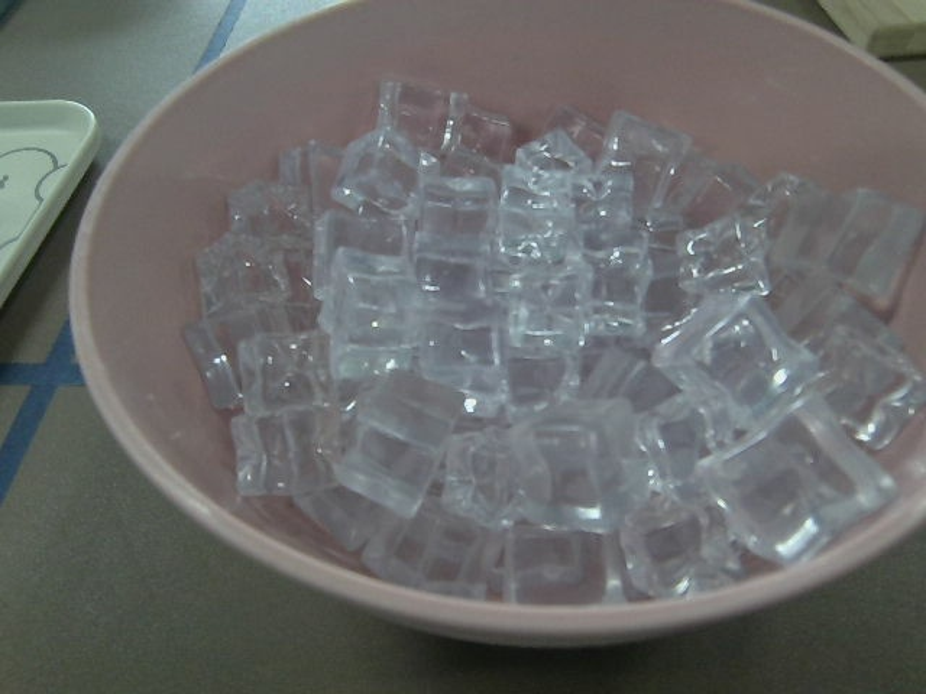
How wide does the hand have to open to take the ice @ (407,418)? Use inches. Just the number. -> 0.8
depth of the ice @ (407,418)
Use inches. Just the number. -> 6.1
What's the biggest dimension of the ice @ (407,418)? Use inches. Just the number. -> 1.2
